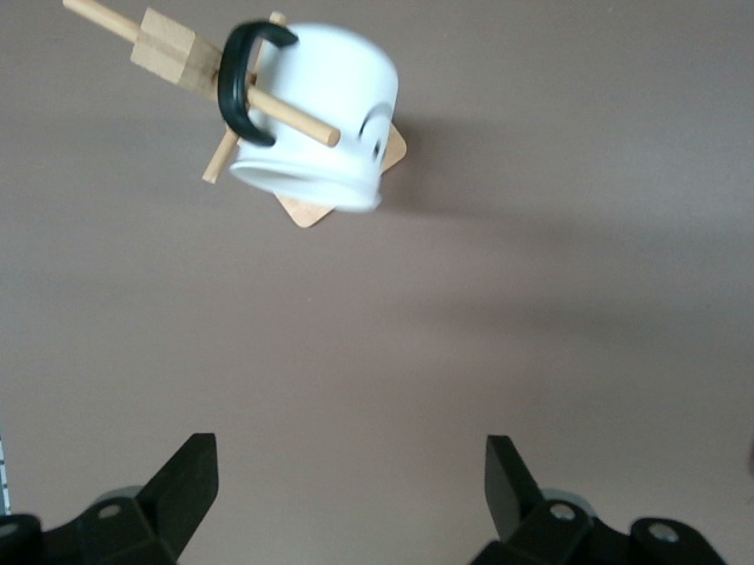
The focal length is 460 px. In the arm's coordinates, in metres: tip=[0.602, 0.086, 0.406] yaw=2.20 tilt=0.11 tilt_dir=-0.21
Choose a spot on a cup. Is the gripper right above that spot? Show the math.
Cup: pixel (323, 70)
Where the gripper would land: (400, 283)
Offset right in the picture ≈ -0.028 m
Offset up in the picture ≈ 0.165 m
Picture right, in the arm's axes = (cos(yaw), sin(yaw)) = (cos(2.20), sin(2.20)) = (-0.589, 0.808)
Picture up, in the arm's axes = (-sin(yaw), cos(yaw)) = (-0.808, -0.589)
Move = offset right * picture right + offset up * picture up = -0.028 * (-0.589, 0.808) + 0.165 * (-0.808, -0.589) = (-0.117, -0.120) m
Goal = tip + move = (0.602, 0.086) + (-0.117, -0.120) = (0.485, -0.034) m
Length of the move = sqrt((-0.117)^2 + (-0.120)^2) = 0.168 m
Lined up (within 0.02 m)? 0.168 >= 0.02, so no
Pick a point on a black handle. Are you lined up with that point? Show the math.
Black handle: pixel (231, 77)
Where the gripper would land: (400, 283)
Offset right in the picture ≈ -0.070 m
Offset up in the picture ≈ 0.157 m
Picture right, in the arm's axes = (cos(yaw), sin(yaw)) = (cos(2.20), sin(2.20)) = (-0.589, 0.808)
Picture up, in the arm's axes = (-sin(yaw), cos(yaw)) = (-0.808, -0.589)
Move = offset right * picture right + offset up * picture up = -0.070 * (-0.589, 0.808) + 0.157 * (-0.808, -0.589) = (-0.086, -0.149) m
Goal = tip + move = (0.602, 0.086) + (-0.086, -0.149) = (0.516, -0.063) m
Length of the move = sqrt((-0.086)^2 + (-0.149)^2) = 0.172 m
Lined up (within 0.02 m)? 0.172 >= 0.02, so no
